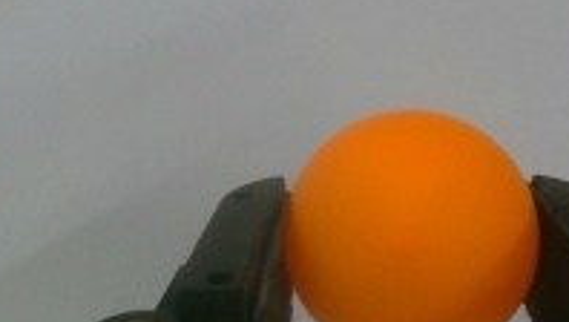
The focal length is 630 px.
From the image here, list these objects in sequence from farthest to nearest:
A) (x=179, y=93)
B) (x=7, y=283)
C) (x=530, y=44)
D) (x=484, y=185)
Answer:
(x=530, y=44) > (x=179, y=93) > (x=7, y=283) > (x=484, y=185)

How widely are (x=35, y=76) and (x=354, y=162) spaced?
0.476ft

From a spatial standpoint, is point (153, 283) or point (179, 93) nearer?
point (153, 283)

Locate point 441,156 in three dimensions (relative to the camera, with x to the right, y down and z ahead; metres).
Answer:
(0.019, -0.001, 0.074)

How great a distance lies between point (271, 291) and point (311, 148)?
0.104 meters

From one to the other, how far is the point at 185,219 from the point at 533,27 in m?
0.141

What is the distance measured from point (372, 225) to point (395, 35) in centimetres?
15.1

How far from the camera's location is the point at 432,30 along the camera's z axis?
215 mm

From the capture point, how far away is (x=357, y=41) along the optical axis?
210 mm

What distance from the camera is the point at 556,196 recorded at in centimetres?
8.3

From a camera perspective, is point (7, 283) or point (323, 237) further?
point (7, 283)

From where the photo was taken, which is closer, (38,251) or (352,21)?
(38,251)

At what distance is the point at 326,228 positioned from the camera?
77 mm

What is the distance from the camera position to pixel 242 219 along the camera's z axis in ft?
0.294

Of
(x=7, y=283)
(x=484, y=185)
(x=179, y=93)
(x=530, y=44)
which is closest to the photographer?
(x=484, y=185)

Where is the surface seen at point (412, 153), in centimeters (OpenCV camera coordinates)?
(1.6, -0.1, 7.5)

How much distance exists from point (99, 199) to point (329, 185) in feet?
0.360

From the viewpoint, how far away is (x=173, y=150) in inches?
7.17

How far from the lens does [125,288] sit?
0.159m

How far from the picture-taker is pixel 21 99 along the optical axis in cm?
18.9

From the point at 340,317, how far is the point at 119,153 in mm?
117

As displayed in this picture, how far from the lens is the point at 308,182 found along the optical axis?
82 millimetres

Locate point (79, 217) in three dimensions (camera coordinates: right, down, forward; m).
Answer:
(-0.053, 0.015, 0.169)
